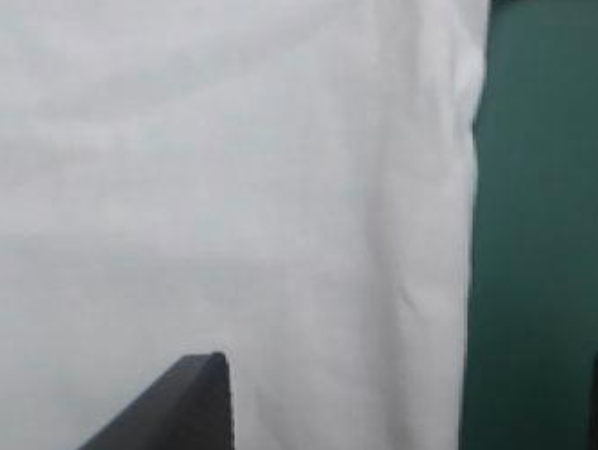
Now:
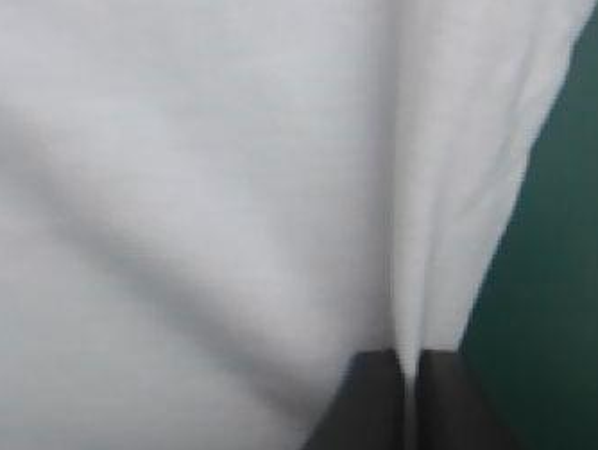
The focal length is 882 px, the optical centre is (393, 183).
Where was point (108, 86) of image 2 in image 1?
[112, 134]
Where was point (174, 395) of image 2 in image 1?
[160, 370]
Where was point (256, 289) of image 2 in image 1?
[225, 284]
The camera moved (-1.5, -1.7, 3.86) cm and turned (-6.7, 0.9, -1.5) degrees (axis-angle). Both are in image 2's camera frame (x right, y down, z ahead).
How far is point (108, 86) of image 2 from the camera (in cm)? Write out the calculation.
In image 1: (112, 134)
Lens distortion: small
With the camera's turn undone = (112, 134) rotated by (6.7, -0.9, 1.5) degrees = (95, 21)
Disparity in y = 21 - 86 = -65 px
Pixels from centre = 21 - 183 = -162 px
Depth = (focal length · move down - pixels from centre · move ahead) / disparity = (882 · (-1.7) - (-162) · 3.86) / (-65) = (-1499.4 - (-625.32)) / (-65) = -874.08 / (-65) = 13.4 cm
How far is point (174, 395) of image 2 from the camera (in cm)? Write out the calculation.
In image 1: (160, 370)
Lens distortion: small
With the camera's turn undone = (160, 370) rotated by (6.7, -0.9, 1.5) degrees = (146, 259)
Disparity in y = 259 - 395 = -136 px
Pixels from centre = 259 - 183 = 76 px
Depth = (focal length · move down - pixels from centre · move ahead) / disparity = (882 · (-1.7) - 76 · 3.86) / (-136) = (-1499.4 - 293.36) / (-136) = -1792.76 / (-136) = 13.2 cm
